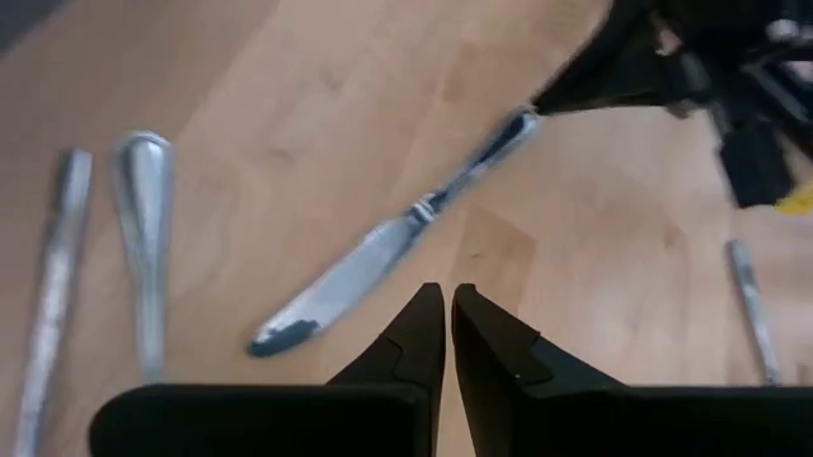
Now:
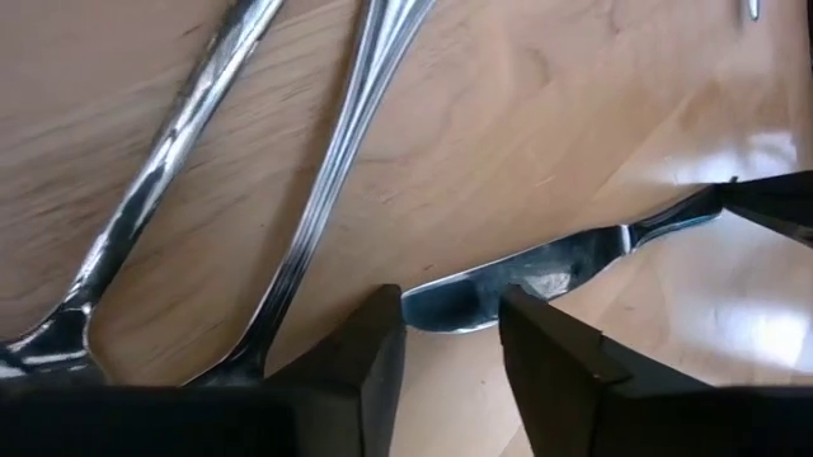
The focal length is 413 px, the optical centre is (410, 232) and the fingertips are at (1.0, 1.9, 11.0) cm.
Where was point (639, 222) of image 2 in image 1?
[437, 190]
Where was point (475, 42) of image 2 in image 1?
[223, 183]
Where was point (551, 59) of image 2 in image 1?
[289, 146]
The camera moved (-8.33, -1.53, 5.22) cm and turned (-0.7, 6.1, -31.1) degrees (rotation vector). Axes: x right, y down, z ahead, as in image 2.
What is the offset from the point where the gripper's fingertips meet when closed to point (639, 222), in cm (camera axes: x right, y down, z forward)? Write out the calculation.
In image 1: (437, 190)
Lens distortion: small
With the camera's turn undone = (437, 190) rotated by (0.7, -6.1, 31.1) degrees = (414, 194)
Shift in x = 414 - 639 = -225 px
Pixels from centre = 414 - 410 = 4 px
Depth = (focal length · move right - pixels from centre · move ahead) / shift = (413 · (-8.33) - 4 · 5.22) / (-225) = (-3440.29 - 20.88) / (-225) = -3461.17 / (-225) = 15.4 cm
Right of the camera = (x - centre x) · depth / focal length = (639 - 410) · 15.4 / 413 = 8.5 cm
Down from the camera = (y - centre y) · depth / focal length = (222 - 232) · 15.4 / 413 = -0.4 cm
Offset = (right, down, depth) - fingertips = (8.5, -0.4, 15.4) - (1.0, 1.9, 11.0) = (7.5, -2.3, 4.4) cm
Is that point where the fingertips would close? no
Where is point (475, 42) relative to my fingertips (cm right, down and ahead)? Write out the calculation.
In image 1: (223, 183)
Lens distortion: small
With the camera's turn undone = (223, 183) rotated by (0.7, -6.1, 31.1) degrees = (226, 69)
Shift in x = 226 - 475 = -249 px
Pixels from centre = 226 - 410 = -184 px
Depth = (focal length · move right - pixels from centre · move ahead) / shift = (413 · (-8.33) - (-184) · 5.22) / (-249) = (-3440.29 - (-960.48)) / (-249) = -2479.81 / (-249) = 10.0 cm
Right of the camera = (x - centre x) · depth / focal length = (475 - 410) · 10.0 / 413 = 1.6 cm
Down from the camera = (y - centre y) · depth / focal length = (42 - 232) · 10.0 / 413 = -4.6 cm
Offset = (right, down, depth) - fingertips = (1.6, -4.6, 10.0) - (1.0, 1.9, 11.0) = (0.6, -6.5, -1.0) cm
Is that point where the fingertips would close? no
